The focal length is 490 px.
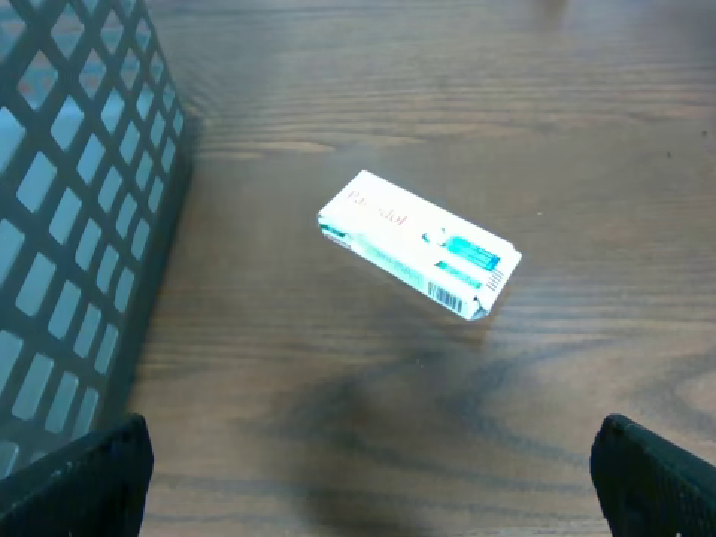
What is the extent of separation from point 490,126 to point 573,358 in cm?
20.3

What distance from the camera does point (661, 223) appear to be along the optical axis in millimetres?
328

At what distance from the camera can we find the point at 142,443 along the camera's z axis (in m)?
0.094

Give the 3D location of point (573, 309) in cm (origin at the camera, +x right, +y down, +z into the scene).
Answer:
(13.7, 2.6, 30.2)

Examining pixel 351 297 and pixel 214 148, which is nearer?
pixel 351 297

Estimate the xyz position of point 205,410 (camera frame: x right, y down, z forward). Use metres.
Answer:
(-0.092, 0.086, 0.293)

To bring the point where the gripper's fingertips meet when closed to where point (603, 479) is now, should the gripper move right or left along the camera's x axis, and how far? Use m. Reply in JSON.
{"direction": "right", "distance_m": 0.045}

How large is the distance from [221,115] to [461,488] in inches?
14.06

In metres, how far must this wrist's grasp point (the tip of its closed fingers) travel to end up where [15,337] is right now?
0.170

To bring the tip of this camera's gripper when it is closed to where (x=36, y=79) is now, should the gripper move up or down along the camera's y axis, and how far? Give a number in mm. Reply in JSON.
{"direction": "up", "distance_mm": 113}

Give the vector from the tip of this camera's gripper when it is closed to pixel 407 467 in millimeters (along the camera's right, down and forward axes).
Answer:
(25, 75, 169)

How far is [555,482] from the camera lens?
0.251m

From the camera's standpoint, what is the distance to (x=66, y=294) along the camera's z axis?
0.227 metres

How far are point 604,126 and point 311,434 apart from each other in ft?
1.060

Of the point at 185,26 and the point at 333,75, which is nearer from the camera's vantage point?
the point at 333,75

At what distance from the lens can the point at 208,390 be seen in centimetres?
30.0

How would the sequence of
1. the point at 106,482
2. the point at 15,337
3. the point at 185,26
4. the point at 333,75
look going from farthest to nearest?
1. the point at 185,26
2. the point at 333,75
3. the point at 15,337
4. the point at 106,482

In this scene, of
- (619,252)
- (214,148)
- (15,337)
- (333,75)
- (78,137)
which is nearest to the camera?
(15,337)

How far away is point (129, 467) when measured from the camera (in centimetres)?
8.8

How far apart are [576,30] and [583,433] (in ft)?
1.228

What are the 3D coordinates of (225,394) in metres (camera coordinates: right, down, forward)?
(-0.080, 0.077, 0.297)

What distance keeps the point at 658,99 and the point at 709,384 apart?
0.798 feet

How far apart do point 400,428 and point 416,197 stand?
150mm

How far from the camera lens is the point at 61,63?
22.1cm

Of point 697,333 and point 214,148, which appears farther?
point 214,148

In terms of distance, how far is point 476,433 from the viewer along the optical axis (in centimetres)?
27.0

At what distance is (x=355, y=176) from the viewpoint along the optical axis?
1.244ft
